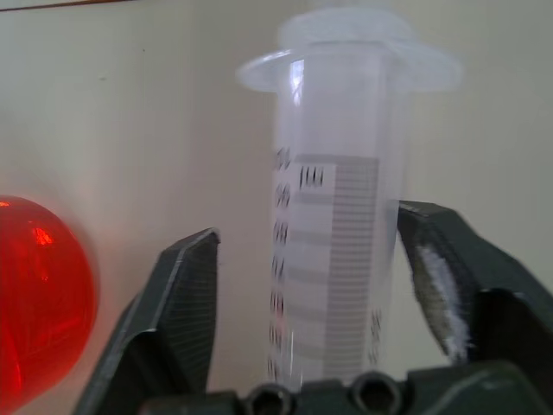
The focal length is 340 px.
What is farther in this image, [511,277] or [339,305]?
[339,305]

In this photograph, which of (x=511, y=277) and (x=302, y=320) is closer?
(x=511, y=277)

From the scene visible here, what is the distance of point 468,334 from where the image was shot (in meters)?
0.063

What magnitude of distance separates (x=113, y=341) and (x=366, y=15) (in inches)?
3.73

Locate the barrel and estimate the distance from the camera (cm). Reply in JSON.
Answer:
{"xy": [338, 173], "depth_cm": 8.1}

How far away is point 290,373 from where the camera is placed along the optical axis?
8.8 cm

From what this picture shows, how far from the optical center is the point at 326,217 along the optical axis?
0.081 metres

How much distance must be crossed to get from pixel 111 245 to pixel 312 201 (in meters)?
0.103

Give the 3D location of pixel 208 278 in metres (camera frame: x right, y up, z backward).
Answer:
(-0.016, -0.019, -0.088)

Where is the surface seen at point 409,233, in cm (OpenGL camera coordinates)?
(3.4, -0.7, -8.4)

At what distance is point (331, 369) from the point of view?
8.5 cm

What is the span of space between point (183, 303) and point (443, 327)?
0.178 ft

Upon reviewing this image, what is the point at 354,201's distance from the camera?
0.268 feet

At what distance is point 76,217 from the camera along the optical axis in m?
0.148

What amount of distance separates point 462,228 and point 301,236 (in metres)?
0.035

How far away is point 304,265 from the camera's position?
83 millimetres

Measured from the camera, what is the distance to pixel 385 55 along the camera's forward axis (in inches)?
3.25
